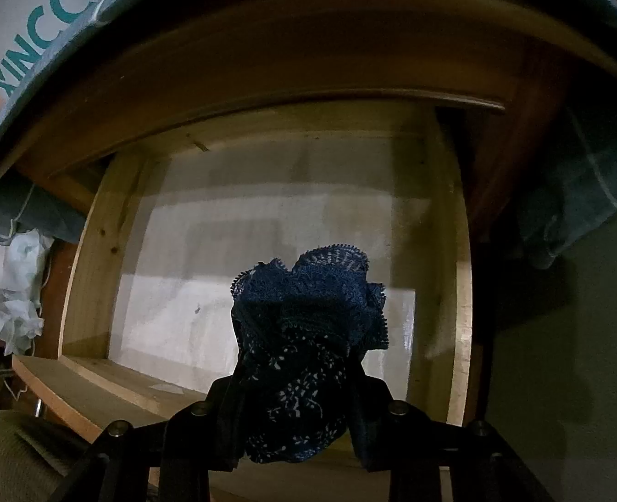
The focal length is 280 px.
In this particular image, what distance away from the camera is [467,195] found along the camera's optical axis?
0.18 metres

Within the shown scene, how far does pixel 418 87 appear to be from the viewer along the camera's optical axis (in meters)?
0.11

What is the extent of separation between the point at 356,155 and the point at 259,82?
17.1 cm

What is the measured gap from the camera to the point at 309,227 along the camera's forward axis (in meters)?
0.26

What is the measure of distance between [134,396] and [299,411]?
16.0 cm

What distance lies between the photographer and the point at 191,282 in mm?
264

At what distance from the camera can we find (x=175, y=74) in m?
0.11

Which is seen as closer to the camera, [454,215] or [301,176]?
[454,215]

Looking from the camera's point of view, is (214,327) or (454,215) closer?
(454,215)

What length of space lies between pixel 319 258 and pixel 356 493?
107 mm

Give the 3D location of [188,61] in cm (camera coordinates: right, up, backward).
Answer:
(-5.4, 9.0, -10.1)

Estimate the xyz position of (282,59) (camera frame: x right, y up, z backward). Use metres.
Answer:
(-0.010, 0.086, -0.105)

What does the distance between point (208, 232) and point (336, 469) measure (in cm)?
24.3

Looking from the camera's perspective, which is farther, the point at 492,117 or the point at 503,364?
the point at 503,364

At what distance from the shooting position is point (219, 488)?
80 millimetres

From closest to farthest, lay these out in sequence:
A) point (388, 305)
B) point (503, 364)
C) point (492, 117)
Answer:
point (492, 117), point (388, 305), point (503, 364)

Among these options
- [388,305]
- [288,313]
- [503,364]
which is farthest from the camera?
[503,364]

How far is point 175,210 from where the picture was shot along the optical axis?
11.91 inches

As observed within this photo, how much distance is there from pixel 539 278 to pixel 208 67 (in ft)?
1.05

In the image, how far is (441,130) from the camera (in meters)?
0.19

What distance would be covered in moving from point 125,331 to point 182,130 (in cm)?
24.0

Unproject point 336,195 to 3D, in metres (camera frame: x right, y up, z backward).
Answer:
(0.026, 0.052, -0.262)

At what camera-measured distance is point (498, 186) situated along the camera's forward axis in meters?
0.16
